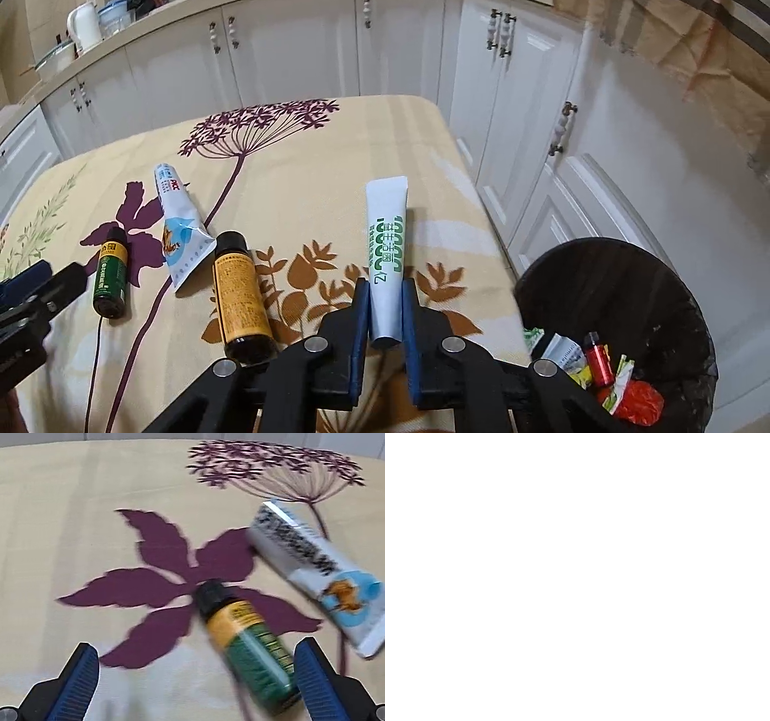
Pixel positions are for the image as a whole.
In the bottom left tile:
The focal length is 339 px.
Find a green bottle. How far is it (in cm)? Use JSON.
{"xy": [248, 652], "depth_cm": 13.7}
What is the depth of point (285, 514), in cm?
18.4
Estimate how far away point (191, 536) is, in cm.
21.3
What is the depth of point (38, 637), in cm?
15.2
